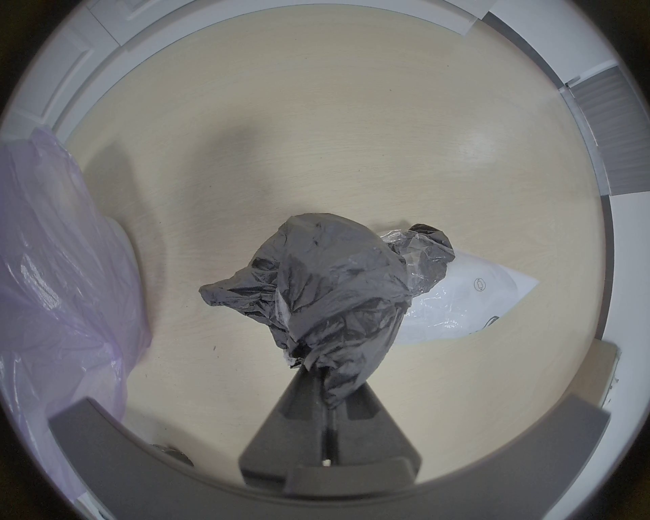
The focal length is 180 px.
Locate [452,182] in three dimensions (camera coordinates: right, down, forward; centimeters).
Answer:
(14.0, -8.6, 15.7)

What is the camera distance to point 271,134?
0.465ft

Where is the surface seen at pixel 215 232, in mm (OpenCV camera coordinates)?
(-99, -26, 143)

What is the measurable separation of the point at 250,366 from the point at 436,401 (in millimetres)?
245

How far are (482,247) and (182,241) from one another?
326mm

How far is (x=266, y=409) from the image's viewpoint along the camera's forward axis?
6.03 inches

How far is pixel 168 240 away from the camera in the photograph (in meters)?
0.141

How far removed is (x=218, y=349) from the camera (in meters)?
0.147

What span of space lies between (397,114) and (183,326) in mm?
321

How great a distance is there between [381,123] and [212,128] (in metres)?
0.177

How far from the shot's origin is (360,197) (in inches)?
5.91

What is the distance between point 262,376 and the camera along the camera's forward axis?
15.1cm

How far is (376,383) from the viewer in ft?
0.531

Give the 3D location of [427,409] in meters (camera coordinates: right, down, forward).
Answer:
(0.142, 0.204, 0.175)

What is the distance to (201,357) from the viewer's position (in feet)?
0.479

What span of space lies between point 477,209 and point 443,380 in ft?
0.711

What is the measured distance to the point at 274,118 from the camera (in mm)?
141

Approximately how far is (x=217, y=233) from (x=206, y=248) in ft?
0.059
